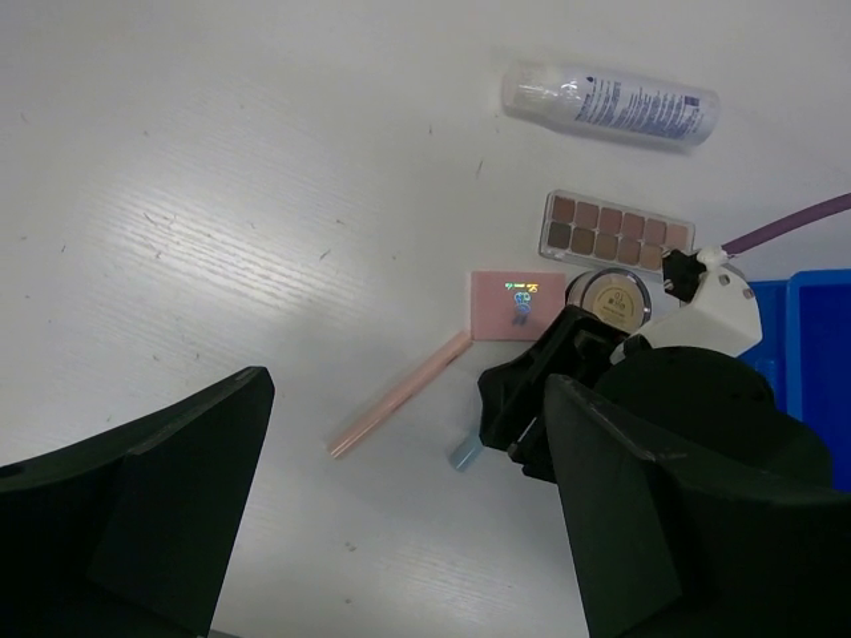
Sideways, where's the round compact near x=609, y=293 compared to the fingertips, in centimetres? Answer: Approximately 14.3 centimetres to the right.
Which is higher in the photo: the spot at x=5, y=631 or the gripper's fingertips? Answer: The gripper's fingertips are higher in the photo.
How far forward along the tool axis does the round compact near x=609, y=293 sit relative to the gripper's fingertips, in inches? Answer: Around 7.3 inches to go.
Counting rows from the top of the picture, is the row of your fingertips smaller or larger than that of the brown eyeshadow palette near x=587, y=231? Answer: The row number is larger for the fingertips.
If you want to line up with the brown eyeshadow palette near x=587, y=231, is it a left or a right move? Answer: I'd say right.
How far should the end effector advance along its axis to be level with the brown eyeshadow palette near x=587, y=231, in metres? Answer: About 0.235 metres.
